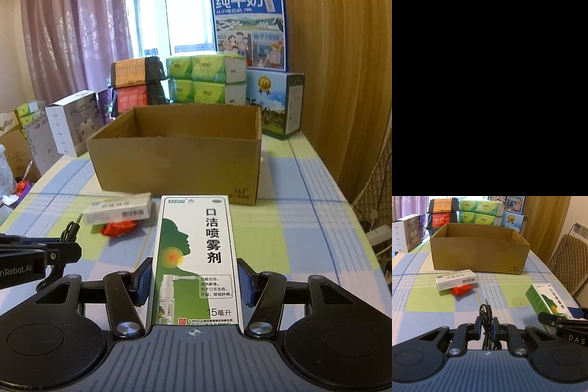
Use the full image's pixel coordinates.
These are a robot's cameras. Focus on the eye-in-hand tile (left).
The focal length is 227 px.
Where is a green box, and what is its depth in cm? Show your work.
Pixel: (195, 256)
Edge pixels: (153, 259), (236, 261)
Span in pixels = √((236 − 153)² + (261 − 259)²) = 83 px
Physical span ≈ 4.9 cm
Distance from the camera = focal length × physical span / span in pixels = 227 × 4.9 / 83 = 13.4 cm
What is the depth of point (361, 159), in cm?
78.1
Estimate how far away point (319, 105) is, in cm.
67.4
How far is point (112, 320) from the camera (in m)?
0.060
